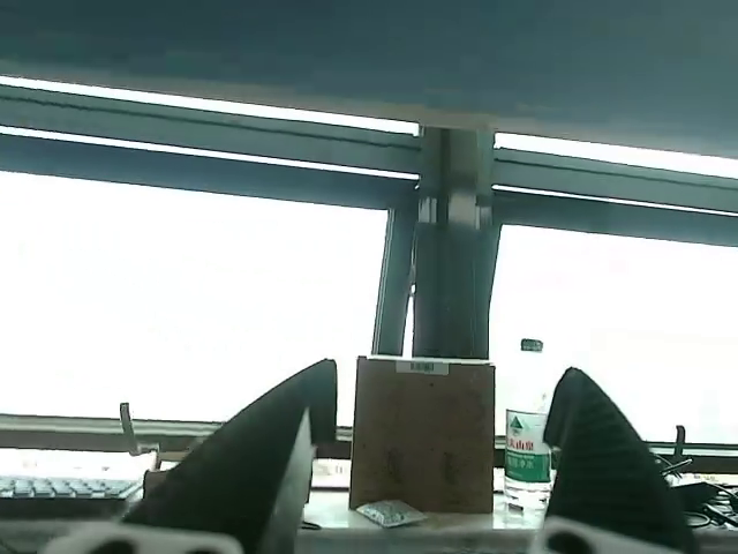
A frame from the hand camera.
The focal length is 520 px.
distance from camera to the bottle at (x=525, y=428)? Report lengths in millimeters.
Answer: Estimated at 674 millimeters.
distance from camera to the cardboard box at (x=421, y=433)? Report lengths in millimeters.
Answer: Estimated at 632 millimeters.
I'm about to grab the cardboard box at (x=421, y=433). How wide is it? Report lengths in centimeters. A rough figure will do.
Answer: 17 centimeters wide.
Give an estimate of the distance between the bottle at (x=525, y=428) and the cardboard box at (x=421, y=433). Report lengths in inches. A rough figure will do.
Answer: Approximately 6 inches.
